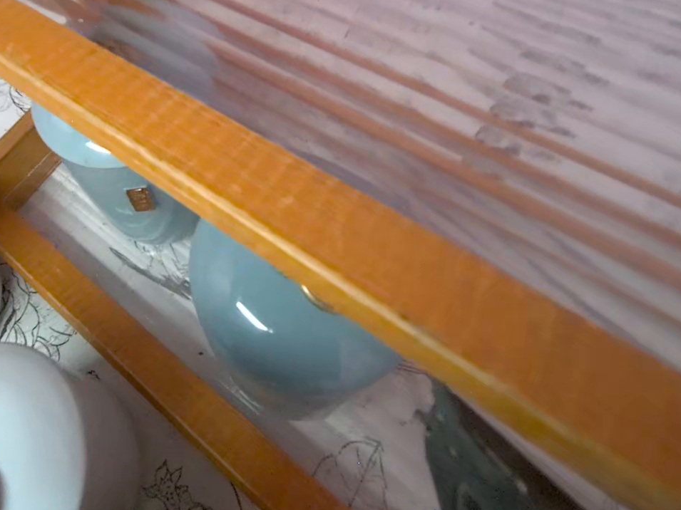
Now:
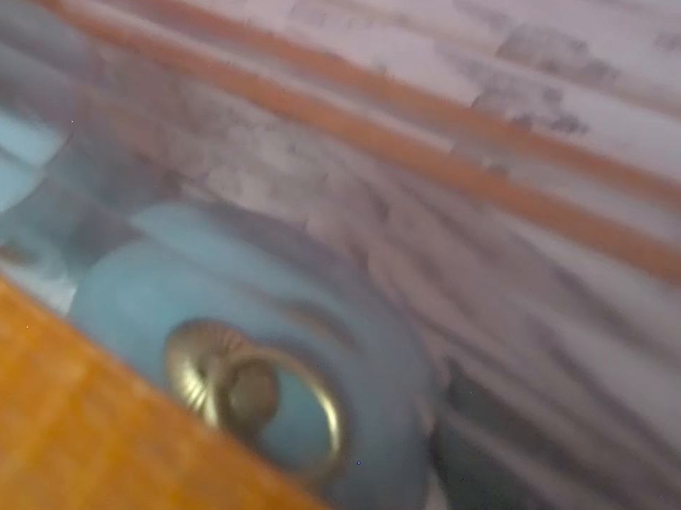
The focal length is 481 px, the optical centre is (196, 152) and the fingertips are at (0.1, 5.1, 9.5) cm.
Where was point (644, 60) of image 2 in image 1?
[619, 89]
